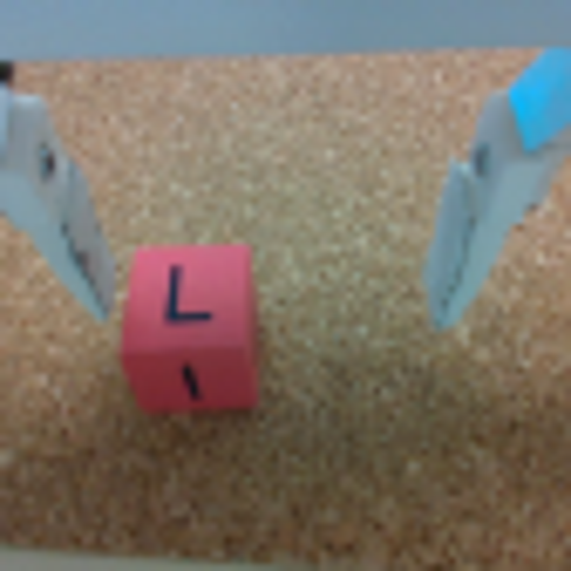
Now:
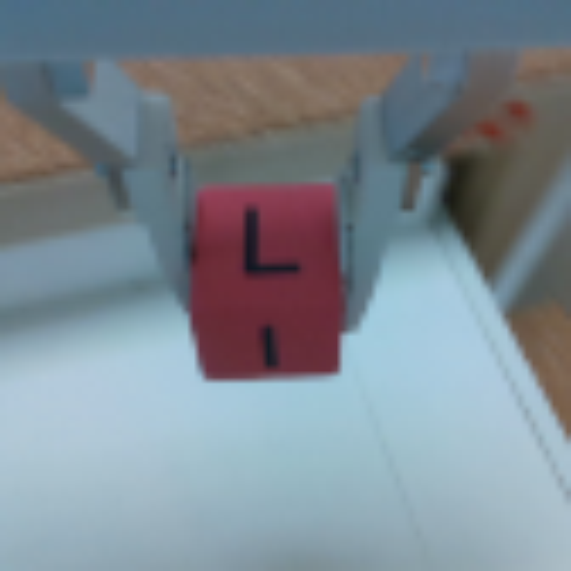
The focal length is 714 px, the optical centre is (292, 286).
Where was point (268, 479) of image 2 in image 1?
out of view
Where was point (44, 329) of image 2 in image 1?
out of view
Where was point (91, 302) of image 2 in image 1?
out of view
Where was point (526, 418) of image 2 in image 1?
out of view
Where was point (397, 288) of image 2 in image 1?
out of view
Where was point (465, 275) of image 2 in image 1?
out of view
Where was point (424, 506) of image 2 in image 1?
out of view
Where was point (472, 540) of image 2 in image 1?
out of view
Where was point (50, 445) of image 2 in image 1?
out of view
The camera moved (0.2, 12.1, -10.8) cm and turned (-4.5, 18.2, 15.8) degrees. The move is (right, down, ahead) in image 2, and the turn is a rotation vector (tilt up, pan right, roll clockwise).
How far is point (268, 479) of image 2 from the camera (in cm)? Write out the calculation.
Same point in image 1: out of view, so can't triangulate
Depth by eye ~ 33.2 cm
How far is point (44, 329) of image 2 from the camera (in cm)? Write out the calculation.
Same point in image 1: out of view, so can't triangulate
Depth by eye ~ 35.9 cm
